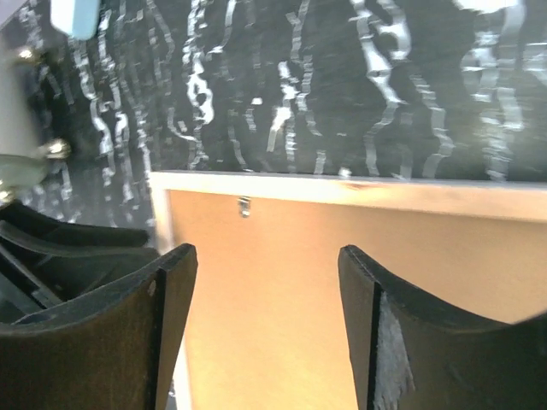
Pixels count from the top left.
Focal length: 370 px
What's the fingertip-to-target distance if the target is the small metal clip at 244,201? -> Looks like 0.152 meters.
